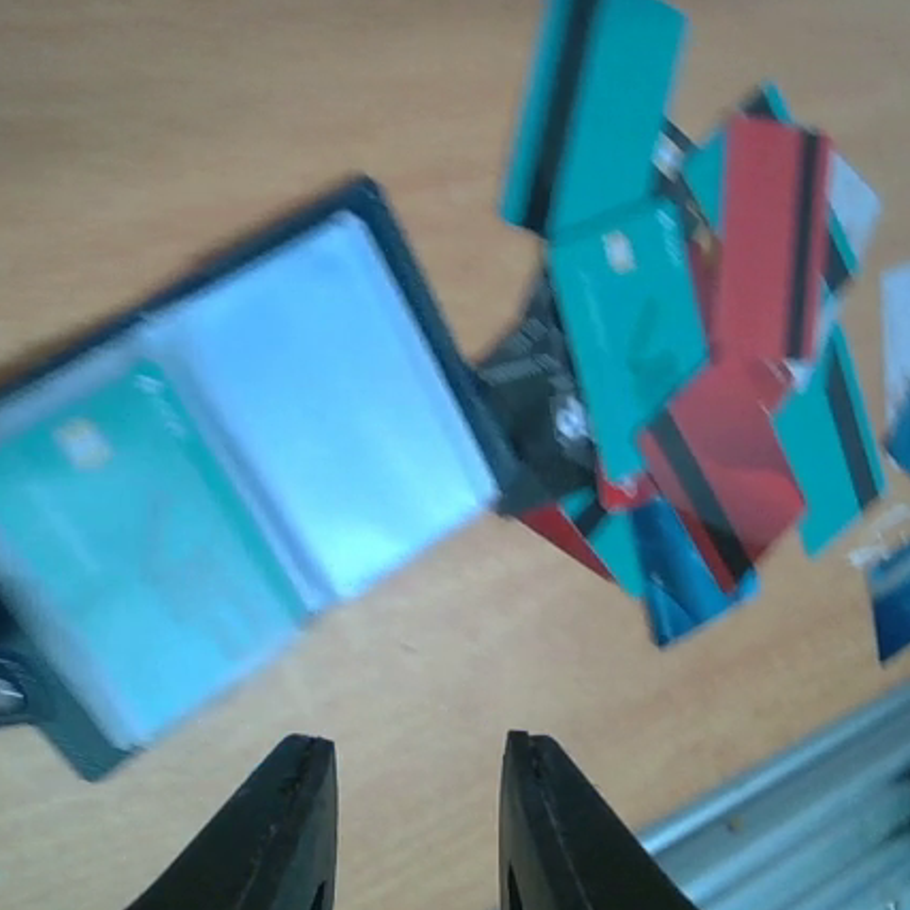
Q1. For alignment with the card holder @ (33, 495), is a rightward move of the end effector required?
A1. Nope.

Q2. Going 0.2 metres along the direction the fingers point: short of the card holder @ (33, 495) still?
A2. Nope.

